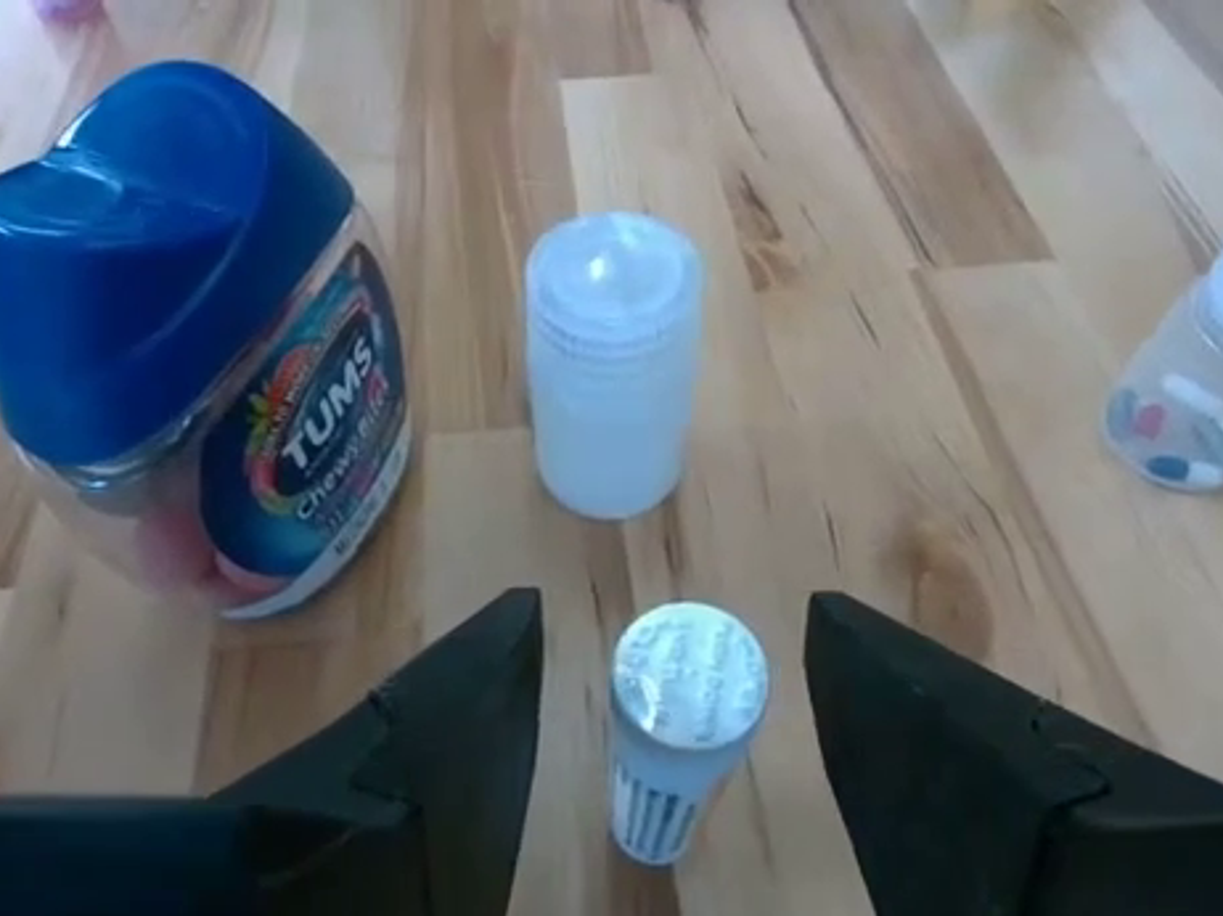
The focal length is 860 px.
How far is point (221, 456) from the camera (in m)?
0.133
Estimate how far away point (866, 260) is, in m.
0.240
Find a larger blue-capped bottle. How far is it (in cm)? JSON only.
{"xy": [191, 332], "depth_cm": 11.9}
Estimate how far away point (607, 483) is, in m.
0.182
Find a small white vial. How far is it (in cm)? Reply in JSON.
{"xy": [615, 276], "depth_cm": 15.0}
